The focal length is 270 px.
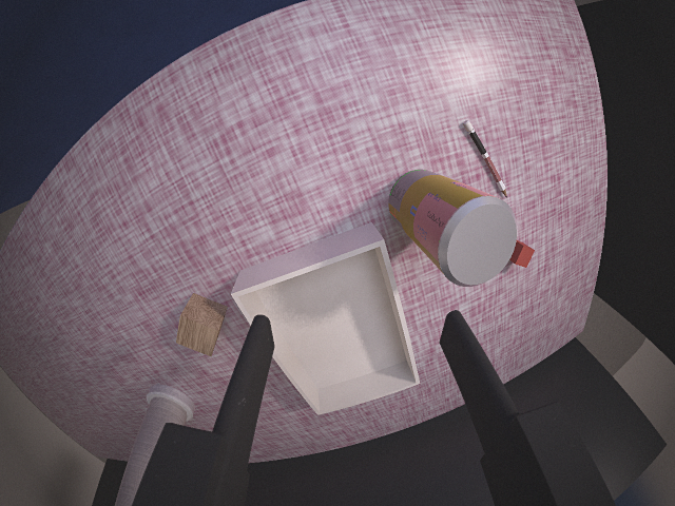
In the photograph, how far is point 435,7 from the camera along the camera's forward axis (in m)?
0.183

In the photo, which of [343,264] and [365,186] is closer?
[365,186]

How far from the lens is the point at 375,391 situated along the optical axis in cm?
33.7

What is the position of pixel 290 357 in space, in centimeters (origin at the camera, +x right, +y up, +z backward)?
(-5.8, -13.0, -31.7)

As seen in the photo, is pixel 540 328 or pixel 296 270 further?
pixel 540 328

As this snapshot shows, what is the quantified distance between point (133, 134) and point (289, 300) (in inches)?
9.94

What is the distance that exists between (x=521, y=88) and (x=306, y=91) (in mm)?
246

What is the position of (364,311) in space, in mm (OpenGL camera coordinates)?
(32, -70, -318)

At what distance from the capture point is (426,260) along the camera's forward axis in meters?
0.303

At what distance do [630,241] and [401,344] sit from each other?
582 mm

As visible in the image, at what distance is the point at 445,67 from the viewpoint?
0.214 metres

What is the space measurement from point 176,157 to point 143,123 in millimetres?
55

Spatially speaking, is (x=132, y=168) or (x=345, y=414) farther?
(x=345, y=414)

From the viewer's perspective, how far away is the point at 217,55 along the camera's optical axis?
0.188m

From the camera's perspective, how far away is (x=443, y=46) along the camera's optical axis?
20.3cm

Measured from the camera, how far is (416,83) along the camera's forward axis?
22.0cm

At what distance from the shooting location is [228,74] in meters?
0.198
